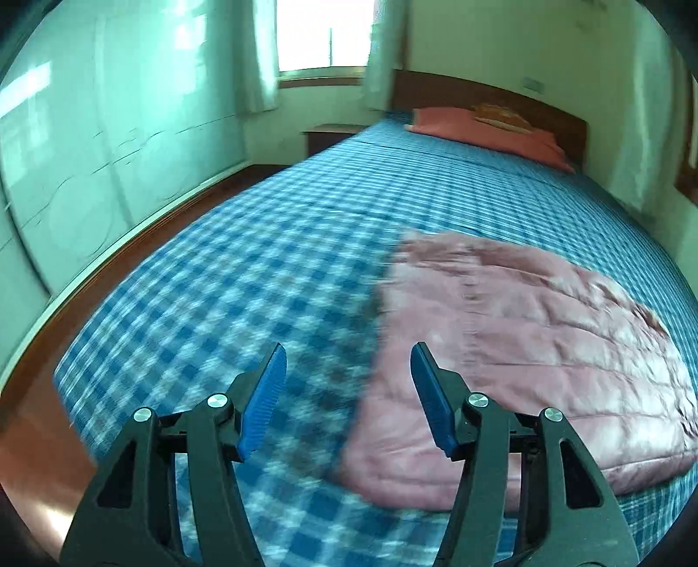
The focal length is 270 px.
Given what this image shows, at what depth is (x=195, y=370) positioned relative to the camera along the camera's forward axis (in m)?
0.24

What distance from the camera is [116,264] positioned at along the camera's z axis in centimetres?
125.0

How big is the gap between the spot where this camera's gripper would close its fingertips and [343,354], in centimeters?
13.7

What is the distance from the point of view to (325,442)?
19.3 cm

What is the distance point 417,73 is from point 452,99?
28.9 centimetres

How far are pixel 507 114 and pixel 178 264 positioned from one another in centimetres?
173.0

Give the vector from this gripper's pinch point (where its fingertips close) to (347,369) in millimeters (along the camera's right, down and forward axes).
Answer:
(0, 47, 118)

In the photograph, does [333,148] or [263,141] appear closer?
[333,148]

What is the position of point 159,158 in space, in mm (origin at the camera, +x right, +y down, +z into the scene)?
(-1253, -831, 1327)

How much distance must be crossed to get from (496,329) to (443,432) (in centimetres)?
21.4

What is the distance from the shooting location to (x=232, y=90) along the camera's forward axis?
1630 mm

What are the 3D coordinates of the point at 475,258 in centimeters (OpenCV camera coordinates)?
(16.9, -3.3, 32.6)

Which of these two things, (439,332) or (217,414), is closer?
(217,414)

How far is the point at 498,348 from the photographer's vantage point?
22.6cm

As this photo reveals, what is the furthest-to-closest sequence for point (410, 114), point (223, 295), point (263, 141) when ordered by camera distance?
point (263, 141), point (410, 114), point (223, 295)

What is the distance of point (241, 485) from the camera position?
0.16 m

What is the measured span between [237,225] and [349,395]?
0.37 metres

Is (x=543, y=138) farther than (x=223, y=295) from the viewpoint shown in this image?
Yes

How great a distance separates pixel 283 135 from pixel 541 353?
2.31 metres

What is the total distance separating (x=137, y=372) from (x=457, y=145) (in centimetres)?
138.1

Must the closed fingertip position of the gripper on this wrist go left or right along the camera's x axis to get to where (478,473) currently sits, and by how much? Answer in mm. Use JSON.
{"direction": "right", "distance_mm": 29}

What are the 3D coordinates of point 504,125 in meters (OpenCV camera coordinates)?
(0.894, -0.905, 1.152)

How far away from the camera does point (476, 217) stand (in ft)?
1.68

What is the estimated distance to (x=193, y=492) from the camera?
0.128 feet

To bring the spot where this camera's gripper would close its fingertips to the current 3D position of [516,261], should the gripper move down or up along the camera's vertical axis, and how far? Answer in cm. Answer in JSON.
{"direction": "up", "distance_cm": 6.6}

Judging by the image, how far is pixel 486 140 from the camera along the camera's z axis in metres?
1.15

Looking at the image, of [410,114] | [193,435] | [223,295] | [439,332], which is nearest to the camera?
[193,435]
